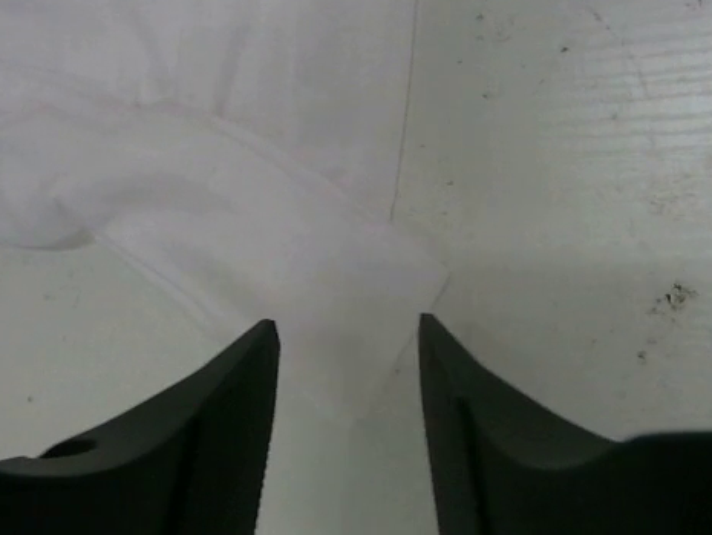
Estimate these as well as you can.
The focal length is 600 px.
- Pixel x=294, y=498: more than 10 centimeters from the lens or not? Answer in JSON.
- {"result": true}
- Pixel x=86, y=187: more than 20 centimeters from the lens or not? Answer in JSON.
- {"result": true}
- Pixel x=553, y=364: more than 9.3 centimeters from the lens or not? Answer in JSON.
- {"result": true}
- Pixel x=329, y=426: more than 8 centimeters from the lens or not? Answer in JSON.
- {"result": true}
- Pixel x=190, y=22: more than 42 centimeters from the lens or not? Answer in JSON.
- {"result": false}
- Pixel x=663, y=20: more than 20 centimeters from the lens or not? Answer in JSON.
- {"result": false}
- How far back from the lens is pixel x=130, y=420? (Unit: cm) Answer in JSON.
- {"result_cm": 8.7}
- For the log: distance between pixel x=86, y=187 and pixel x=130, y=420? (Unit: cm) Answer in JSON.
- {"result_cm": 18.9}
